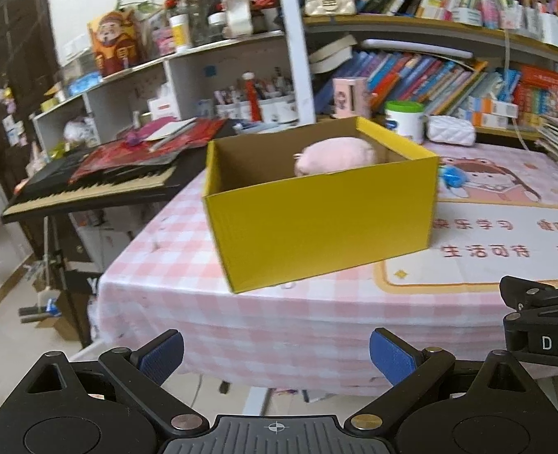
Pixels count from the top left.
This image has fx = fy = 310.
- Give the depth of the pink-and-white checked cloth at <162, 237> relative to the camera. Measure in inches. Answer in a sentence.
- Along the camera's viewing axis, the pink-and-white checked cloth at <162, 237> is 17.8 in out.
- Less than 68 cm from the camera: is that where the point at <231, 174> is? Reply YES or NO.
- YES
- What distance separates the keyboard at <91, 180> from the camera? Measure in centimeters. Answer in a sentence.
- The distance between the lens and the keyboard at <91, 180> is 75.6 cm.
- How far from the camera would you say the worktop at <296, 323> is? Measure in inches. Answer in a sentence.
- The distance between the lens and the worktop at <296, 323> is 12.7 in.
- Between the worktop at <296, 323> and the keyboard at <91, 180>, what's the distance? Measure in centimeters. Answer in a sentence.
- From the worktop at <296, 323> to the keyboard at <91, 180> it is 74.5 cm.
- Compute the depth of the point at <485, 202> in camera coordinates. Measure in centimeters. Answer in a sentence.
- The distance from the camera to the point at <485, 202> is 42.2 cm.
